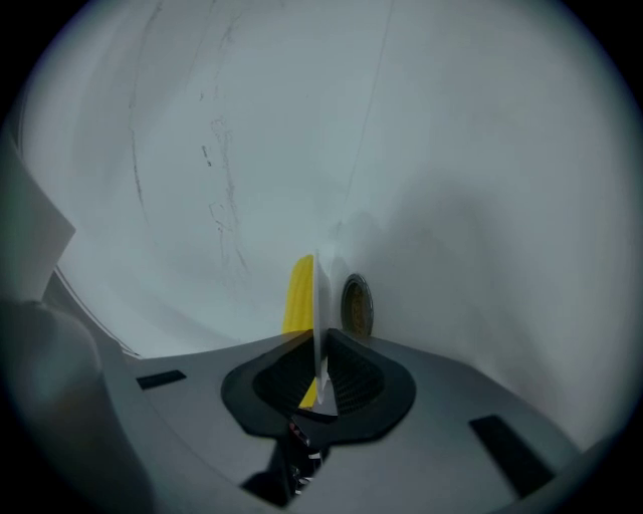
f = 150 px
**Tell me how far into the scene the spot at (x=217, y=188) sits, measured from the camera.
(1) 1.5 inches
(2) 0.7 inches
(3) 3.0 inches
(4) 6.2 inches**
4

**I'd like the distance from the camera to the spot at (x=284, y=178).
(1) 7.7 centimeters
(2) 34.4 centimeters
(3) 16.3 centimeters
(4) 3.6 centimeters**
3

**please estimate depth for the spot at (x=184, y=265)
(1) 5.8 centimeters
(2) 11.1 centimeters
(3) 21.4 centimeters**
3

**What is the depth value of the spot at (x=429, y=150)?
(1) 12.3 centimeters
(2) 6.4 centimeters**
2

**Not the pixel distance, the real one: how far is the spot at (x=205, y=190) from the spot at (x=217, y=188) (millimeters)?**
18 millimeters

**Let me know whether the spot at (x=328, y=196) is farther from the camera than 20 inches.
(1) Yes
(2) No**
2

